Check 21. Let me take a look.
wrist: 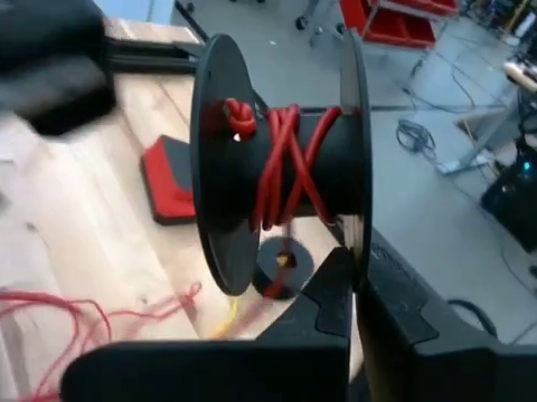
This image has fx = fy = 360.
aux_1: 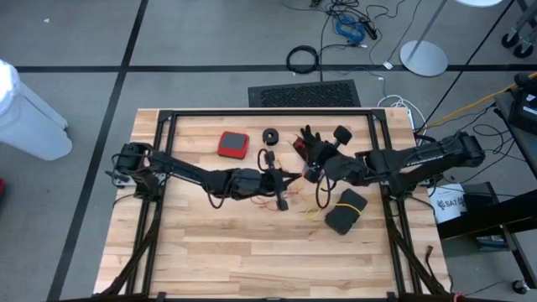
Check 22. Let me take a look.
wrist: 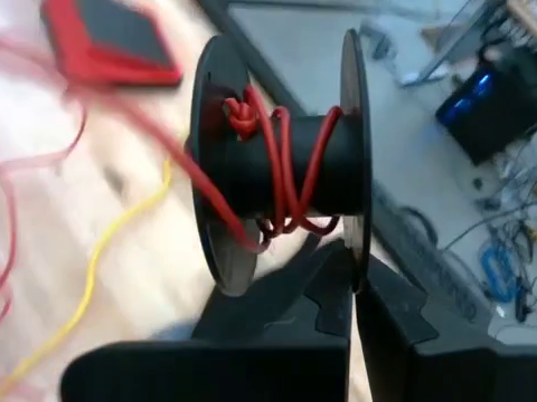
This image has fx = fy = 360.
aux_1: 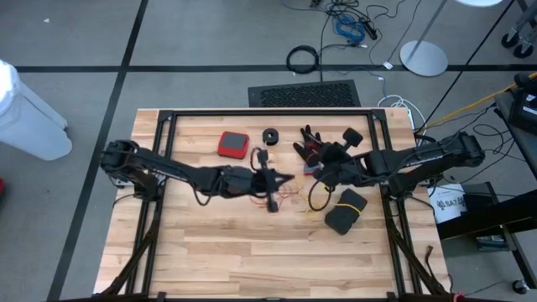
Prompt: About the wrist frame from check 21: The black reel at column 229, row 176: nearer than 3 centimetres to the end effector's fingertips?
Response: no

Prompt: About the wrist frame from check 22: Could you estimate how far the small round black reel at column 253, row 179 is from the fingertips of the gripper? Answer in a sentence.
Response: The gap is 3.9 centimetres.

